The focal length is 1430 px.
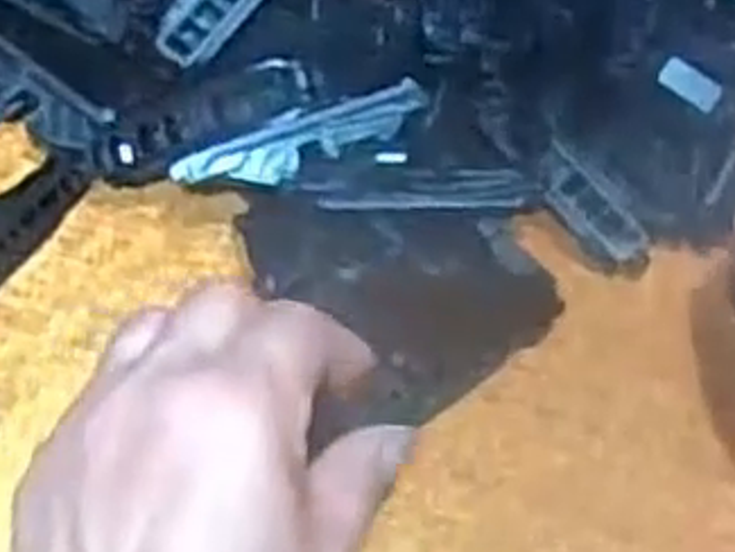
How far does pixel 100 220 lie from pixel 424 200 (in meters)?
0.11

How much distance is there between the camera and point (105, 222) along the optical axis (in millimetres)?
474

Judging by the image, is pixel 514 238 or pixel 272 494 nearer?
pixel 272 494

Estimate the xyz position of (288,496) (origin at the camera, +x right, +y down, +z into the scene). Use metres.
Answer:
(-0.018, 0.051, 0.340)

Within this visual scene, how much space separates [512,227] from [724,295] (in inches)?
2.85

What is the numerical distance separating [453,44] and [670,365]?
123 mm

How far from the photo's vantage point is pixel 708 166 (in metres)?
0.46

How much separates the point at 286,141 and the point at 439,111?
0.166 feet

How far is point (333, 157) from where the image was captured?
449 mm

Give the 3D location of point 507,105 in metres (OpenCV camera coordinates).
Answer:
(0.046, -0.056, 0.460)

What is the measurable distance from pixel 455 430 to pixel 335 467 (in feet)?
0.18

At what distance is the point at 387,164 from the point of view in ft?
1.44

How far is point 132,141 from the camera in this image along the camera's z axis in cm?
46.5

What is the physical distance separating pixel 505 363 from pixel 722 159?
100 millimetres

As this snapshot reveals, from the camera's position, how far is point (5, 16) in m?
0.49

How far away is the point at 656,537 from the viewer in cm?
40.3

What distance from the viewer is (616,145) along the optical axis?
462 millimetres

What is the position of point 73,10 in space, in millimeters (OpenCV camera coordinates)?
(-98, -89, 484)

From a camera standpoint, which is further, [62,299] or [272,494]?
[62,299]

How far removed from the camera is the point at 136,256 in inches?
18.39
